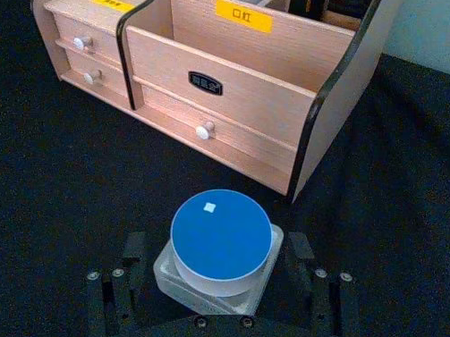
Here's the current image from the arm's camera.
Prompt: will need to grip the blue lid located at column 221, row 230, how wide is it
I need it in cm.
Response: I'd say 5.2 centimeters.

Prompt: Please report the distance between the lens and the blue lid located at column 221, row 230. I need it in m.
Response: 0.185 meters.

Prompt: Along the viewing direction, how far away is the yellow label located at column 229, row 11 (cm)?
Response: 27.7 centimeters or so.

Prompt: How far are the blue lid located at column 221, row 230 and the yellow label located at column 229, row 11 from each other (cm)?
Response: approx 17.4 centimeters

